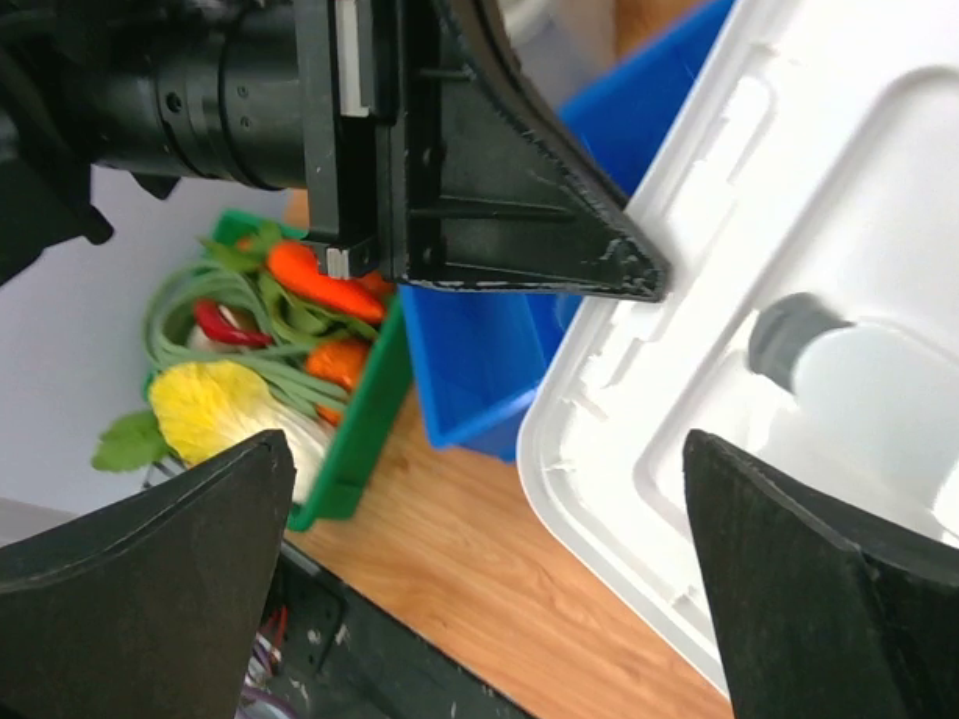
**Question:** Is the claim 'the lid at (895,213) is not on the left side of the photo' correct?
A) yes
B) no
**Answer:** A)

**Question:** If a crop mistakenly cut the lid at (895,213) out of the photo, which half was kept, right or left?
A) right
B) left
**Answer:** B)

